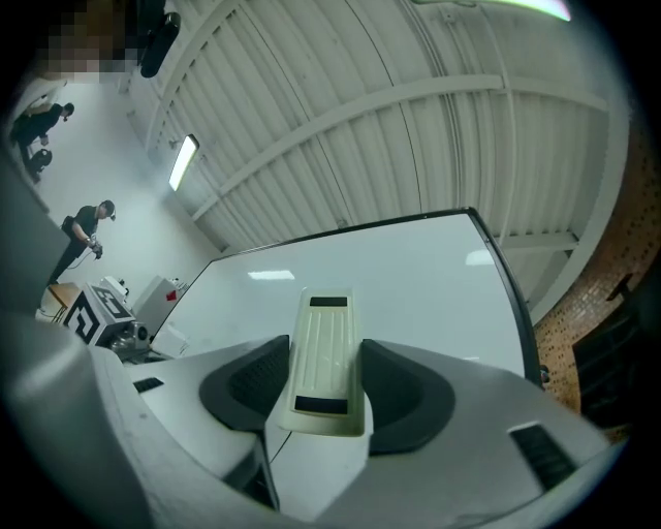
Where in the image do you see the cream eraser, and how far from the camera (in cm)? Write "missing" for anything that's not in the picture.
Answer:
(x=325, y=330), 11 centimetres
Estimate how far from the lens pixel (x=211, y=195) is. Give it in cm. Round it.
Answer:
174
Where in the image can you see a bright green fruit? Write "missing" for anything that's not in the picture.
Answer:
missing
